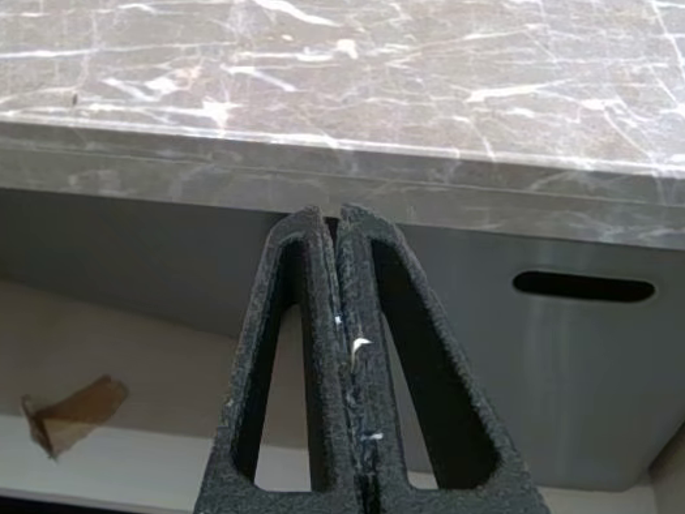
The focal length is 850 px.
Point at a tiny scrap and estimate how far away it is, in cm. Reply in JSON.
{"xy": [75, 411], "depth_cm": 72.3}
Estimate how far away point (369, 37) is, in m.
0.364
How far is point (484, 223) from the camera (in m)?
0.337
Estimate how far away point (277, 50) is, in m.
0.358
